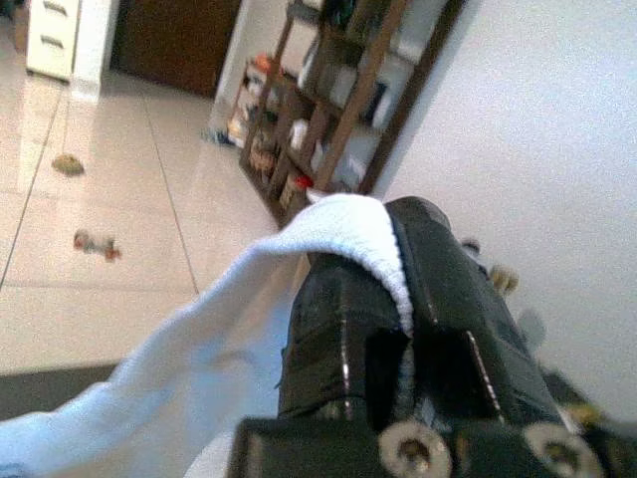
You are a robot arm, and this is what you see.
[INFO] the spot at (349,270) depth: 6.2 cm
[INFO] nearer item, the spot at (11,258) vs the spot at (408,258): the spot at (408,258)
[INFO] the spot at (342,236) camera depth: 6.5 cm
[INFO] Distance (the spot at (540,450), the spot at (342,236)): 4.4 cm
